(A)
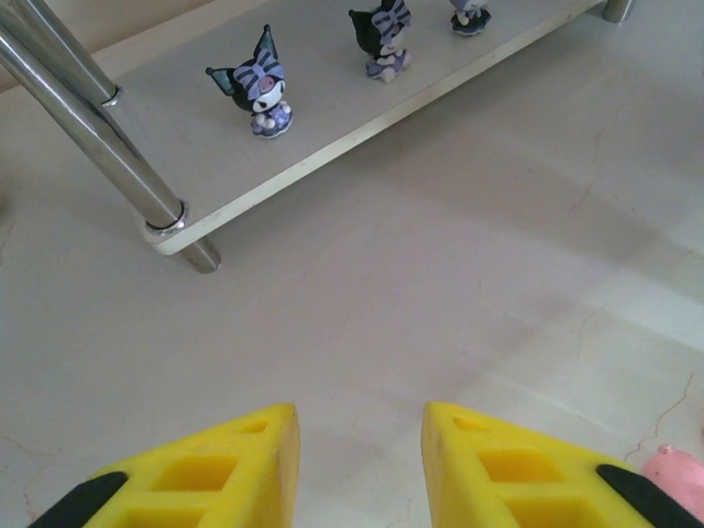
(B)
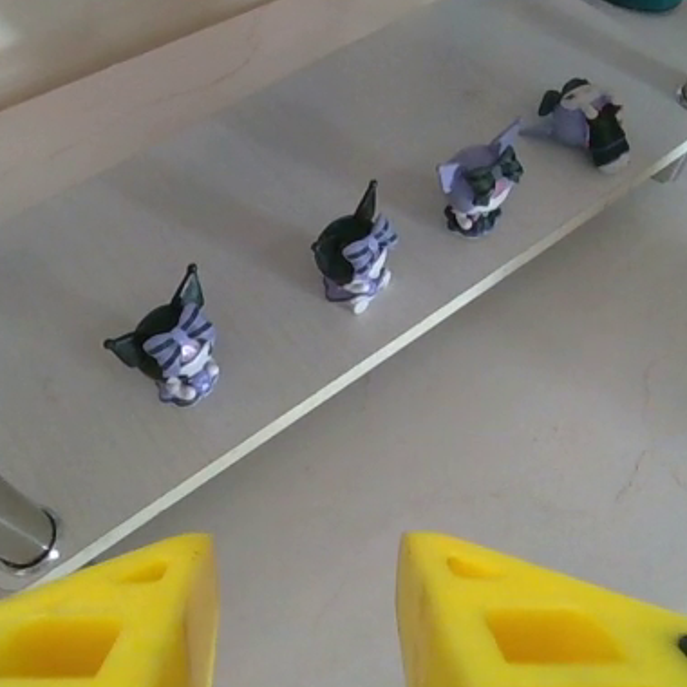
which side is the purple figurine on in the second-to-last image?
Right
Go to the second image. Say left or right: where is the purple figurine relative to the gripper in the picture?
Left
